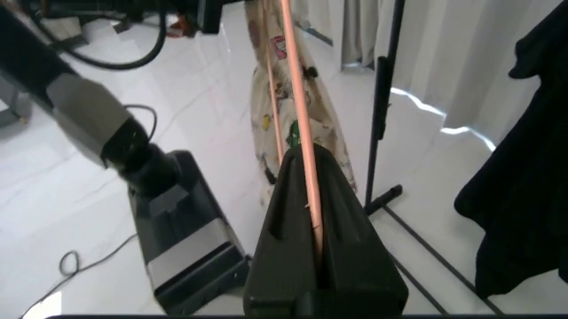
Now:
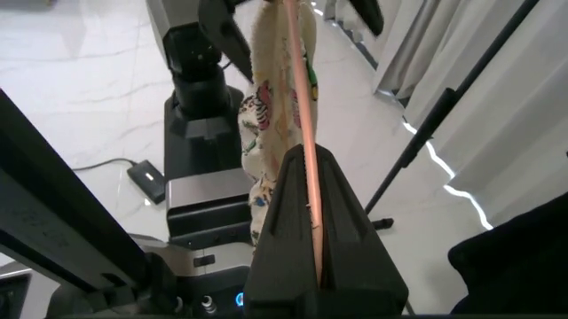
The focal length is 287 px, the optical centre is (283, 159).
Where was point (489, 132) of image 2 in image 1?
[458, 63]
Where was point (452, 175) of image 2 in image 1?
[444, 116]
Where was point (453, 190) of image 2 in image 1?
[450, 130]
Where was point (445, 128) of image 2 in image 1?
[419, 75]
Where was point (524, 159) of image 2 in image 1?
[501, 75]
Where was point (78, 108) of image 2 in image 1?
[84, 204]
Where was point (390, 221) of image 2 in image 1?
[399, 187]
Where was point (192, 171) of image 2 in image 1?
[164, 247]
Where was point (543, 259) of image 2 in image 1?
[524, 184]
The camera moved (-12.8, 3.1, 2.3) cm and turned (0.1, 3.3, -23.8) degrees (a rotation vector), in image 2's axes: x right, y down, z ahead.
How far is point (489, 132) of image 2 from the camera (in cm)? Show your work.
In image 1: (458, 63)
Lens distortion: small
Corrected for the turn = (458, 63) rotated by (-0.1, -3.3, 23.8) degrees = (459, 140)
Parallax in x = 459 - 489 = -30 px
Pixels from centre = 459 - 283 = 176 px
Depth = (focal length · move right - pixels from centre · move ahead) / parallax = (287 · (-12.8) - 176 · 2.3) / (-30) = (-3673.6 - 404.8) / (-30) = -4078.4 / (-30) = 135.9 cm
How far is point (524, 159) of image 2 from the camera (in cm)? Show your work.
In image 1: (501, 75)
Lens distortion: small
Corrected for the turn = (501, 75) rotated by (-0.1, -3.3, 23.8) degrees = (491, 167)
Parallax in x = 491 - 524 = -33 px
Pixels from centre = 491 - 283 = 208 px
Depth = (focal length · move right - pixels from centre · move ahead) / parallax = (287 · (-12.8) - 208 · 2.3) / (-33) = (-3673.6 - 478.4) / (-33) = -4152 / (-33) = 125.8 cm
